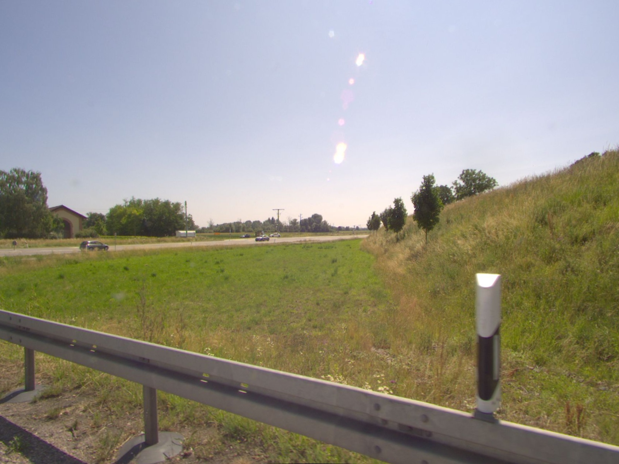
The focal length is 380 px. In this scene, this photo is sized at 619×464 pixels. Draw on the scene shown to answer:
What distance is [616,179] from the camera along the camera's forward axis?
15291mm

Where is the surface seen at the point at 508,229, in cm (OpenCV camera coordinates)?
(885, -11, 1689)

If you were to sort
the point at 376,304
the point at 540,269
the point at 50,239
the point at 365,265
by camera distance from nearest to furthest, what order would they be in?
the point at 540,269 < the point at 376,304 < the point at 365,265 < the point at 50,239

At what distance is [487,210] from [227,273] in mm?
20477

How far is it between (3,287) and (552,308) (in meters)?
28.6

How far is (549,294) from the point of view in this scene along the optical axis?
11.0 m

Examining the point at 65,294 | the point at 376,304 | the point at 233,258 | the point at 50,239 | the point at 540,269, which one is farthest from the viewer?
the point at 50,239

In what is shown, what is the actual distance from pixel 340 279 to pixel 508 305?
16.4 m

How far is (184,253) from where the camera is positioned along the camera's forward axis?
182 ft

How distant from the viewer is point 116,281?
26.9m

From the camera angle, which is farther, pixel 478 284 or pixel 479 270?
pixel 479 270

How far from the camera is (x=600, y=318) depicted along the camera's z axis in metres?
9.16

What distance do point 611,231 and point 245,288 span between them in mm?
18169

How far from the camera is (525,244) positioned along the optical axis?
14357 millimetres

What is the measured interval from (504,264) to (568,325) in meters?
5.23

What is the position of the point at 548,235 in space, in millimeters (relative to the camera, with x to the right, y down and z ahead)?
(9102, 129, 14481)

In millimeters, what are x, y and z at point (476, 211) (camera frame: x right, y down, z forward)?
(12046, -1396, 27506)

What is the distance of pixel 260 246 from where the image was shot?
76539 millimetres

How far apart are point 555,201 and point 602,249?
5670 millimetres

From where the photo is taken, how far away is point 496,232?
1657cm

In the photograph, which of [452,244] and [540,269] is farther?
[452,244]

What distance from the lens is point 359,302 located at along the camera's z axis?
63.6ft

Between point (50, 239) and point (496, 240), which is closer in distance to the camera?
point (496, 240)
